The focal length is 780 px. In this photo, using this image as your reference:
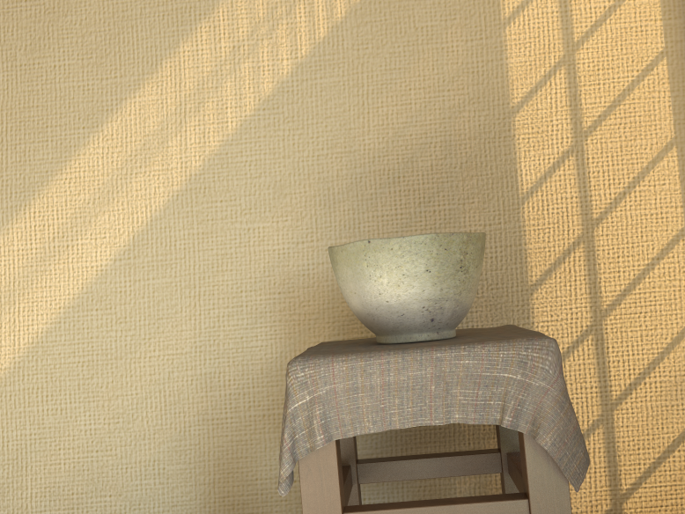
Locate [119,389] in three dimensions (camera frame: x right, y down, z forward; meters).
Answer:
(-0.63, 0.37, 2.22)

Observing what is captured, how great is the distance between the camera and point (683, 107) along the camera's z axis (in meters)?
2.13

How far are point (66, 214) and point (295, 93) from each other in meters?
0.74

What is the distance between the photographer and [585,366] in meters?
2.13

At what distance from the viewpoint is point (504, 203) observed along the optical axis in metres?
2.16

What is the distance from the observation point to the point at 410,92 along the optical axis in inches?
86.4

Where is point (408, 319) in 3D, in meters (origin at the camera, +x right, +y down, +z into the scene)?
(0.14, 0.13, 1.64)

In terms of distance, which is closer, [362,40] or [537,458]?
[537,458]

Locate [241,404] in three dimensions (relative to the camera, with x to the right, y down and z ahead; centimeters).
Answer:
(-28, 41, 219)

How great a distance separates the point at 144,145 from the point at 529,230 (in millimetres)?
1116

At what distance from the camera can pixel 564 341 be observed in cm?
213

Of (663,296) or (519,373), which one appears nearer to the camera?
(519,373)

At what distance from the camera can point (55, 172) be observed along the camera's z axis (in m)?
2.27

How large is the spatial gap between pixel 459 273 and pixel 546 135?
2.37 ft

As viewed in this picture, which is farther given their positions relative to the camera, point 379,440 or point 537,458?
point 379,440

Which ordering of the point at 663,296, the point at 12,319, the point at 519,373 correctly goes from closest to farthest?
the point at 519,373, the point at 663,296, the point at 12,319

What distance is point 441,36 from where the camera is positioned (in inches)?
86.4

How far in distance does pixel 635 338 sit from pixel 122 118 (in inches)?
61.7

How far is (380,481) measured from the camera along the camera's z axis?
196 cm

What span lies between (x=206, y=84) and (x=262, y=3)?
28 cm

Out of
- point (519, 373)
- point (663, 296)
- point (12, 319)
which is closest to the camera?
point (519, 373)

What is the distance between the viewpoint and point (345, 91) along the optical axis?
2.21 m

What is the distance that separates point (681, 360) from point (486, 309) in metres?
0.55
